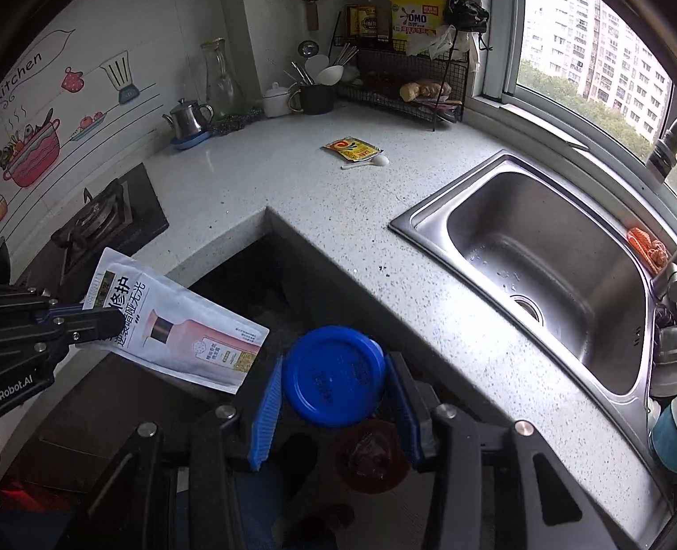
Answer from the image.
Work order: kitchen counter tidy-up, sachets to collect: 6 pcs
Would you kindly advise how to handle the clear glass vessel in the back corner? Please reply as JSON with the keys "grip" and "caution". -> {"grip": "hold it gently but securely around the body and keep it upright", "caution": "it may break, so avoid squeezing hard or knocking it"}
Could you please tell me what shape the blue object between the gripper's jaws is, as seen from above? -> Round
What's the depth to the round blue lid at (333, 375)? -> 10.1 cm.
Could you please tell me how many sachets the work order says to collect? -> 6 pcs
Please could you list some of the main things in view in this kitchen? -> Sink, stove burner, kettle, utensils, wire rack, packets, window
Which one is closer up, the point at (364, 371) or the spot at (371, 462)? -> The point at (364, 371).
